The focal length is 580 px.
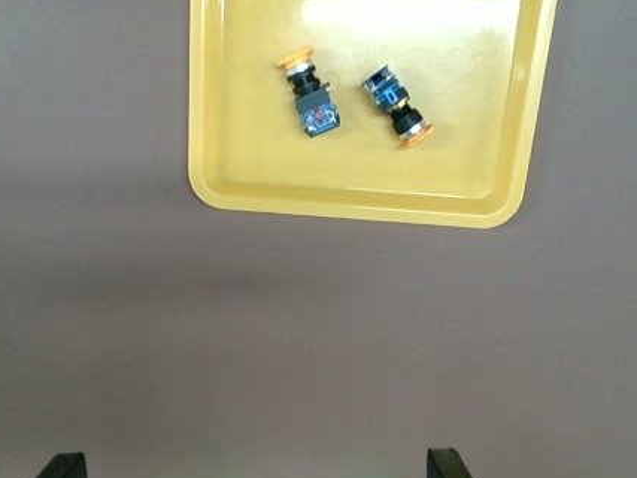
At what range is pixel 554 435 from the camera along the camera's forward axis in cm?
67.2

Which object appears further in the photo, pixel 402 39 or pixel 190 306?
pixel 190 306

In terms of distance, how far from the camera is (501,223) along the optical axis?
607 mm

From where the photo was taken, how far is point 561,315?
24.89 inches

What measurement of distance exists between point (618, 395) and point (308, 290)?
37.0 cm

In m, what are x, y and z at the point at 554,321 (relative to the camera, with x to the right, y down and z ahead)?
(0.256, 0.090, 0.635)

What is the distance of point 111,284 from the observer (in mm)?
638

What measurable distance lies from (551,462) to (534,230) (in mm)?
285

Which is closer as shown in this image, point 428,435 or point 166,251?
point 166,251

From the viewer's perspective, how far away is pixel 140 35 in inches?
22.35

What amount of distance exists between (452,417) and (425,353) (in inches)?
3.49

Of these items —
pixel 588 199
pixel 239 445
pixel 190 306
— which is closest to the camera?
pixel 588 199

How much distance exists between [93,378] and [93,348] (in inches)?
1.56

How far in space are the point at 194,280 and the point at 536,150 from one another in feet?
1.25

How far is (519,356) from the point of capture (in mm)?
647

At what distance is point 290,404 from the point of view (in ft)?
2.21

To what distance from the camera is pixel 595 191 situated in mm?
596

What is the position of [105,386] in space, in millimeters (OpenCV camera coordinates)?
(-255, 175, 674)

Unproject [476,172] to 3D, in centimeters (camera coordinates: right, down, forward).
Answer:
(16.1, -6.7, 59.6)

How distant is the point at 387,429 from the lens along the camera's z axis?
26.68 inches

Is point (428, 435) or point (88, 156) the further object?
point (428, 435)

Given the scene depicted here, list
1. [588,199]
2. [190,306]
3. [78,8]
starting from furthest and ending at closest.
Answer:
[190,306]
[588,199]
[78,8]

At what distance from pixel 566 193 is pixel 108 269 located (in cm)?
49.5
